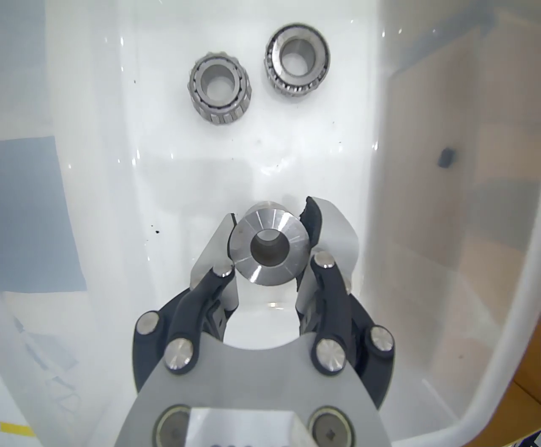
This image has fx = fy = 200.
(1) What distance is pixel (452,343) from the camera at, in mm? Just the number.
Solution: 94
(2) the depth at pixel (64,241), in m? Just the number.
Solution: 0.147
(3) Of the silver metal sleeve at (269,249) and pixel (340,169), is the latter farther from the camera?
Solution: Yes
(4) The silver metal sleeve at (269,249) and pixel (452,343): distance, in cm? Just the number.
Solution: 10.4
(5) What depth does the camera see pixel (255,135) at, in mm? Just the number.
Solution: 136
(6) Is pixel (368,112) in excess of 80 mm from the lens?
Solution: Yes
